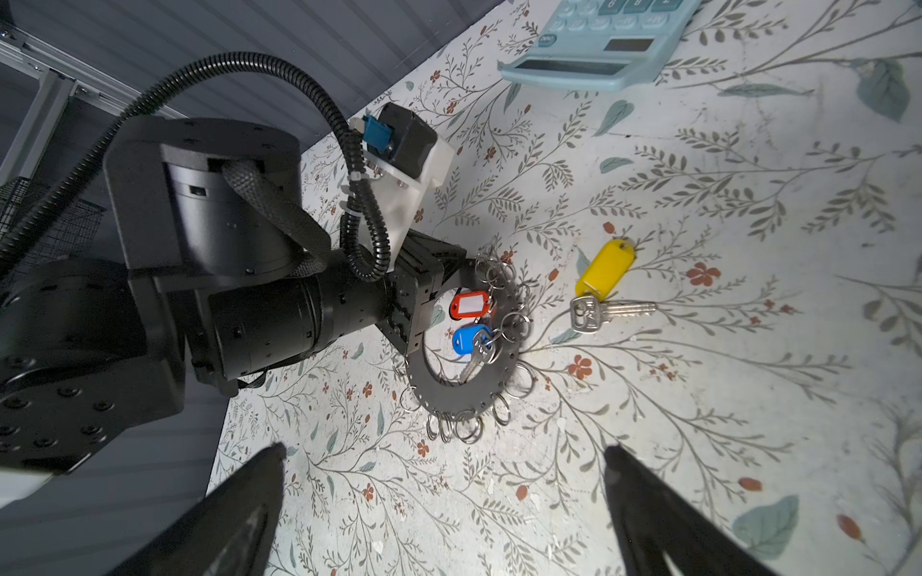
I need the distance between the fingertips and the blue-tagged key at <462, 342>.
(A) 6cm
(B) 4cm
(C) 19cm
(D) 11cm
C
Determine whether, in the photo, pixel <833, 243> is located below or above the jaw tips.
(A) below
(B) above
B
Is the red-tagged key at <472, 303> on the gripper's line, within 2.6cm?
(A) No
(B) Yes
A
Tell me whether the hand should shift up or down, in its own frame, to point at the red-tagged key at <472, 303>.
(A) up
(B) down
B
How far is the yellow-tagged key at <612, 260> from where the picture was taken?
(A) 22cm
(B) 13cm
A
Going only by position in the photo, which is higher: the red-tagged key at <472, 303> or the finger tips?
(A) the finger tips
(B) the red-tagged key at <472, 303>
B
